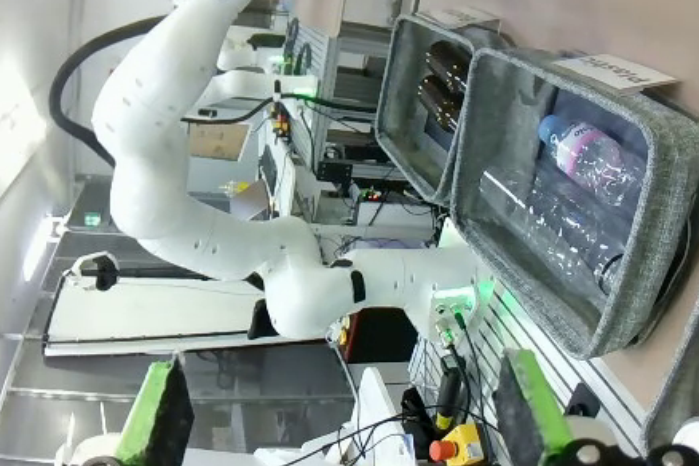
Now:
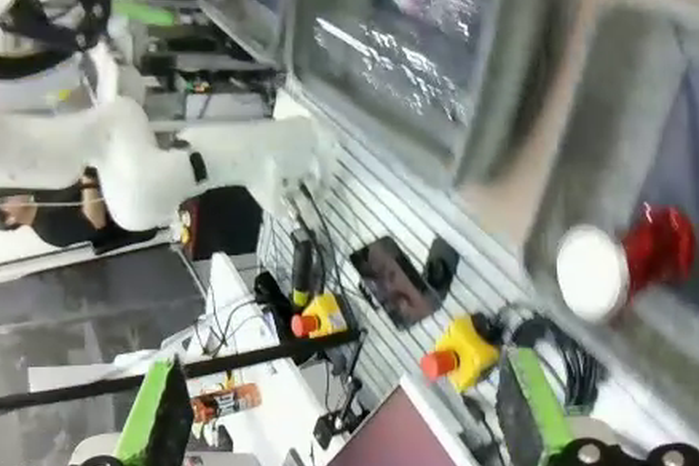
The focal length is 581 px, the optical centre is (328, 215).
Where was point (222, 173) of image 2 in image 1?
[381, 294]
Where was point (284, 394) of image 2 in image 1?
out of view
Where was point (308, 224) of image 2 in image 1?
[460, 352]
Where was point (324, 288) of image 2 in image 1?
[467, 416]
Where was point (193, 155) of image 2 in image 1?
[355, 274]
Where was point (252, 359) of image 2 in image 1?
out of view
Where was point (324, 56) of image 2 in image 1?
[486, 205]
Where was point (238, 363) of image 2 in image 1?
out of view
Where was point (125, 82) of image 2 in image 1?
[301, 185]
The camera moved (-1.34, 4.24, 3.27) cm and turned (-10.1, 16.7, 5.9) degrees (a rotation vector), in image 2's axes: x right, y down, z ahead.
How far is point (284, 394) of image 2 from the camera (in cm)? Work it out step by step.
Same point in image 1: out of view, so can't triangulate
Estimated depth ≈ 109.4 cm
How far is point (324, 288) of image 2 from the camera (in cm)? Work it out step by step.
Same point in image 1: (467, 416)
Lens distortion: too large to triangulate
Estimated depth ≈ 110.9 cm
